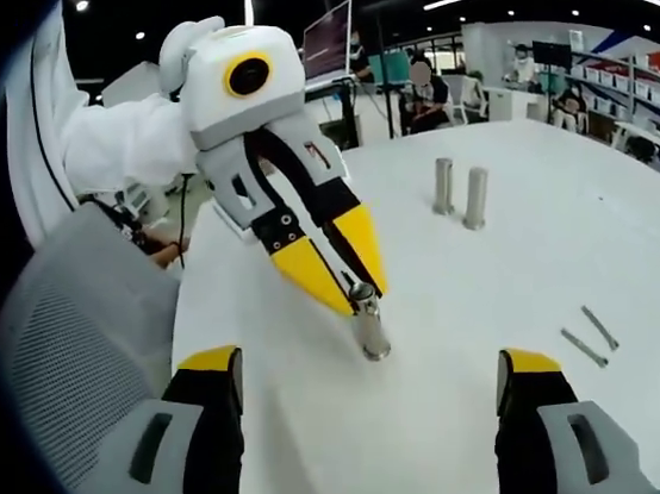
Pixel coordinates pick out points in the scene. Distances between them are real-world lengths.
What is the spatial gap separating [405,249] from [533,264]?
5.02 inches

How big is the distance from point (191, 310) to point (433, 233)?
0.27 metres

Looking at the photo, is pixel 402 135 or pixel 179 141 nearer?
pixel 179 141

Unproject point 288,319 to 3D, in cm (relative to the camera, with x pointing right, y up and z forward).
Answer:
(-3.4, -5.9, 19.9)

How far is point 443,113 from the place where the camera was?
1935 millimetres

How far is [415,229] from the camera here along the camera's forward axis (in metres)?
0.26

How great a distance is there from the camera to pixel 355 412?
0.13m

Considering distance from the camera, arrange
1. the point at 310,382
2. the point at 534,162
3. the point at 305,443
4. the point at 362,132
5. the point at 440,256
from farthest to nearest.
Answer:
the point at 362,132 > the point at 534,162 > the point at 440,256 > the point at 310,382 > the point at 305,443

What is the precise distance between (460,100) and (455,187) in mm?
2530

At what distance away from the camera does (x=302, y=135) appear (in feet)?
0.49

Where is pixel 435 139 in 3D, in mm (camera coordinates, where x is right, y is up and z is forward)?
(245, 255, 521)

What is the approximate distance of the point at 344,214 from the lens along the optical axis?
0.13 meters

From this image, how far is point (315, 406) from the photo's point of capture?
136 millimetres

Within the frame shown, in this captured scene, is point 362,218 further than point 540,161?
No

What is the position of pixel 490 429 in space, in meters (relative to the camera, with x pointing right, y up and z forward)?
(0.086, -0.105, 0.092)

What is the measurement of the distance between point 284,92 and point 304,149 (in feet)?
0.13

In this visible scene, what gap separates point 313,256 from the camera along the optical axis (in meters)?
0.12

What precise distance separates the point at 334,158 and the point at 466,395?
0.17 metres

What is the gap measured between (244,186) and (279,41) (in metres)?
0.08

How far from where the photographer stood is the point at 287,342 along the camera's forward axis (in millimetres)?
181

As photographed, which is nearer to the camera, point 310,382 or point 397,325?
point 310,382

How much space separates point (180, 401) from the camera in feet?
0.22

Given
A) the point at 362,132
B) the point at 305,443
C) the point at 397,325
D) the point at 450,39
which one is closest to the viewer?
the point at 305,443
